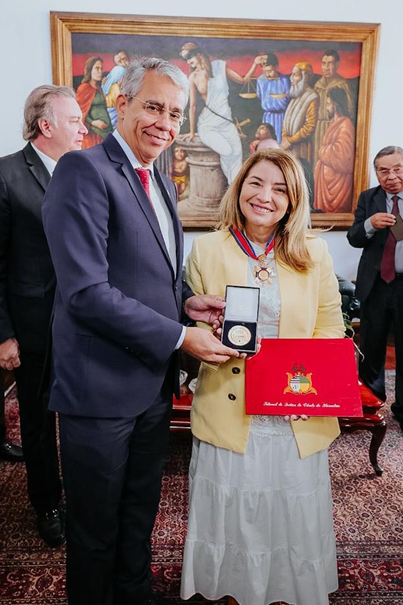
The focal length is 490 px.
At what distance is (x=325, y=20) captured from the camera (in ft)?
15.8

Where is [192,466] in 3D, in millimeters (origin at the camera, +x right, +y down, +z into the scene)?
(-34, 606, 1813)

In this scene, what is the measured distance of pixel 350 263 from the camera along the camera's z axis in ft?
17.6

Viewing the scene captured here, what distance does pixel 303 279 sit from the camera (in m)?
1.70

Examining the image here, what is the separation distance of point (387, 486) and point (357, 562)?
2.50 feet

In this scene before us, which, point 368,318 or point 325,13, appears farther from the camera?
point 325,13

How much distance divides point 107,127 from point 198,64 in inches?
41.8

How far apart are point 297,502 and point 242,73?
13.9ft

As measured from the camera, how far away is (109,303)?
133cm

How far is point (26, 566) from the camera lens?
86.3 inches

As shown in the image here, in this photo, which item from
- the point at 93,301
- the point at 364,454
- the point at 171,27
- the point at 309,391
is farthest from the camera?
the point at 171,27

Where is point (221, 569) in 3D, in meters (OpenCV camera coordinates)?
(0.07, 0.98, 1.80)

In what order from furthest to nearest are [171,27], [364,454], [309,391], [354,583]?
[171,27] → [364,454] → [354,583] → [309,391]

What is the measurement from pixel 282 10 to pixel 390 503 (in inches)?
173

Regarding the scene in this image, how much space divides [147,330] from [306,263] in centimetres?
63

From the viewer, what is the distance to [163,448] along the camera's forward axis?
69.6 inches

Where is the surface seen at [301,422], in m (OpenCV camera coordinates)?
(0.34, 0.41, 1.69)

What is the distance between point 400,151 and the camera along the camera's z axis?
360cm

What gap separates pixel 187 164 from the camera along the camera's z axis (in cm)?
493

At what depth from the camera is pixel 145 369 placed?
1.50m

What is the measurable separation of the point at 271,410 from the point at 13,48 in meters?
4.51

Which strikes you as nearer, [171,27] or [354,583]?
[354,583]

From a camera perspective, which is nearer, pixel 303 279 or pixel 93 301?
pixel 93 301
